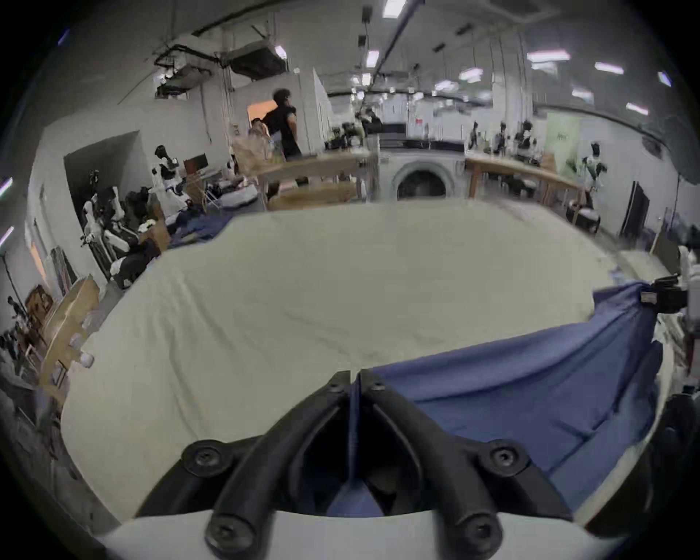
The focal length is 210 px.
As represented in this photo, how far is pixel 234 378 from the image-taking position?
259 millimetres

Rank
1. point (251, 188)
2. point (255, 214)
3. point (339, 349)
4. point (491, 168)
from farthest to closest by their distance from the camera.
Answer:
1. point (251, 188)
2. point (491, 168)
3. point (255, 214)
4. point (339, 349)

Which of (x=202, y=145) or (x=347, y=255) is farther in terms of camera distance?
(x=202, y=145)

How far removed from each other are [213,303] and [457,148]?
148.2 cm

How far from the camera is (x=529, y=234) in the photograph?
55.1cm

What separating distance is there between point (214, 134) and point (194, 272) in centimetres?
589.7

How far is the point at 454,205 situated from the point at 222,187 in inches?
145.05

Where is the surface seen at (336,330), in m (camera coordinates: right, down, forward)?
(-0.022, 0.081, 0.327)

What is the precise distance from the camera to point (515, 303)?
32.8 centimetres

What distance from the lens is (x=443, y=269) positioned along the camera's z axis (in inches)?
17.06

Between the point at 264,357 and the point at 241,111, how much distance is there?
6790 mm

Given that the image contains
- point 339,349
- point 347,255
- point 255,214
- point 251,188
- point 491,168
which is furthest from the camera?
point 251,188

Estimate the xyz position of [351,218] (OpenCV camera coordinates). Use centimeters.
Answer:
(0.5, -21.9, 71.0)

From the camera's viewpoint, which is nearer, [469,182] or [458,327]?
[458,327]

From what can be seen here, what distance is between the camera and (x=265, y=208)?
1.544 m

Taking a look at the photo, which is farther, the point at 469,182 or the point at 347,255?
the point at 469,182

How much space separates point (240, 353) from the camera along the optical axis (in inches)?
11.62

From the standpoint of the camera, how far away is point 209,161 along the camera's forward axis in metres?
4.143

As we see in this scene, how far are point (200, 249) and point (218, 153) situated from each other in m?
5.609

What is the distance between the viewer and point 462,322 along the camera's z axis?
1.034 feet

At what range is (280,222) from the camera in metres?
0.747

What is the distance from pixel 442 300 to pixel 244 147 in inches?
55.82

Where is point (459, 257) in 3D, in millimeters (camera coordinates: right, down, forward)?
(269, -57, 466)
